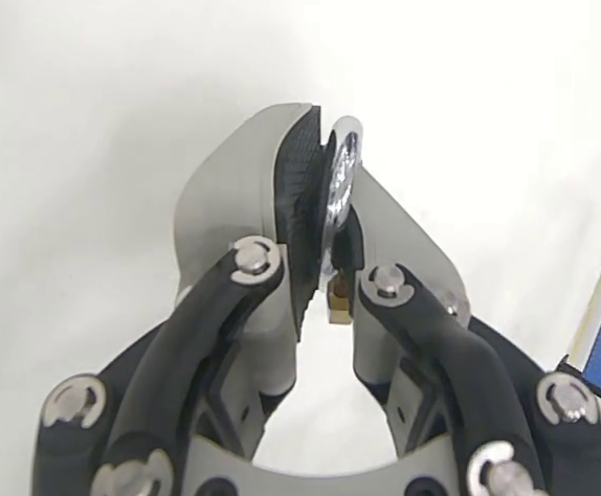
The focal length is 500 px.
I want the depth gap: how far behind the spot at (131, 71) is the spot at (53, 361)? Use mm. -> 30 millimeters.
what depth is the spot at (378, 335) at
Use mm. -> 93 millimeters.
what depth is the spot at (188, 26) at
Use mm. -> 118 millimeters.
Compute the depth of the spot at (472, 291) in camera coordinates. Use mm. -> 314 millimeters.
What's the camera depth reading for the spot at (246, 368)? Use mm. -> 93 millimeters.
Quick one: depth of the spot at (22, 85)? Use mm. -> 104 millimeters.
